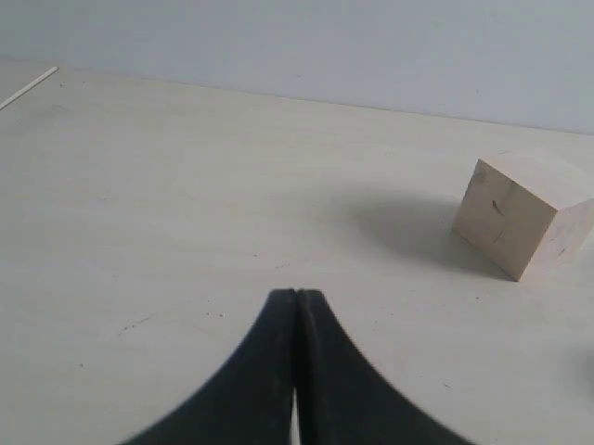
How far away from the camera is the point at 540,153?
42.2 cm

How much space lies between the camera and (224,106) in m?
0.619

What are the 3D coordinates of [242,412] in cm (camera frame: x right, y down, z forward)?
(-0.7, 3.0, 6.5)

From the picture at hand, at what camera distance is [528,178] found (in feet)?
1.247

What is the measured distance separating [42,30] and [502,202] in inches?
24.68

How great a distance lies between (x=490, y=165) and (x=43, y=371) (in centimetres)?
36.6

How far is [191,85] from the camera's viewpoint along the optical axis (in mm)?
665

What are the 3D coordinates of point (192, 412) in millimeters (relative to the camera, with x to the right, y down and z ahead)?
(-14, 30, 65)

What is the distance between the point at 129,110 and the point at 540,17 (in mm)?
530

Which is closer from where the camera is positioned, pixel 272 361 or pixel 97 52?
pixel 272 361

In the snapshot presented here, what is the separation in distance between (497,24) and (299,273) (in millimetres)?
439

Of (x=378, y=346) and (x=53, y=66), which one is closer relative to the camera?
(x=378, y=346)

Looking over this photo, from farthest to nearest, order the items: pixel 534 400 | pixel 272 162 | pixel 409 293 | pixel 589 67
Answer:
pixel 589 67 > pixel 272 162 > pixel 409 293 > pixel 534 400

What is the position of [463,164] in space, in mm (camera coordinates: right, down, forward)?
(202, -45, 552)

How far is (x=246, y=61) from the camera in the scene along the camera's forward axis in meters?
0.641

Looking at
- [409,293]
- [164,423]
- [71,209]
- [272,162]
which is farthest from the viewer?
[272,162]

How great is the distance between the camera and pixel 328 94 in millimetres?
660

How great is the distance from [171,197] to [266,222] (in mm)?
98

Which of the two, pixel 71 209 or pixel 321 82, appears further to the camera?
pixel 321 82

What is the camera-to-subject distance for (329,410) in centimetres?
6.7

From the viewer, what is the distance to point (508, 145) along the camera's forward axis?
1.986 ft

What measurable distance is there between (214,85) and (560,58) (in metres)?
0.470

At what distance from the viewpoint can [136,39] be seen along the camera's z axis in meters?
0.635
